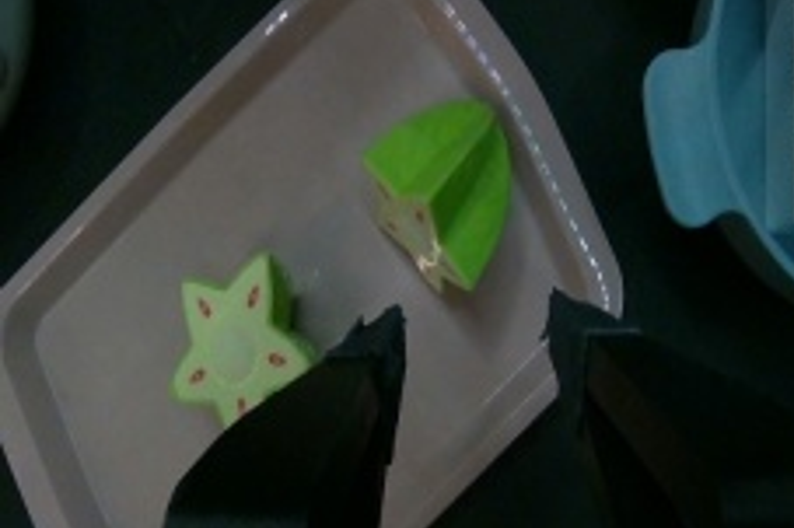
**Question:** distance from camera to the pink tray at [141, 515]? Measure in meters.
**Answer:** roughly 0.203 meters

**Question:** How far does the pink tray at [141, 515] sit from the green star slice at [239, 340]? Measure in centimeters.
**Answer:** roughly 7.7 centimeters

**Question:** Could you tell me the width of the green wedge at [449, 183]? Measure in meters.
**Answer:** roughly 0.047 meters

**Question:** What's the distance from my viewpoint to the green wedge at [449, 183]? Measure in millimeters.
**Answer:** roughly 168 millimeters

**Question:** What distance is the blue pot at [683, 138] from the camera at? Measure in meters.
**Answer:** roughly 0.153 meters

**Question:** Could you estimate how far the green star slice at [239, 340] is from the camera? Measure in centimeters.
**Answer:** roughly 17.4 centimeters

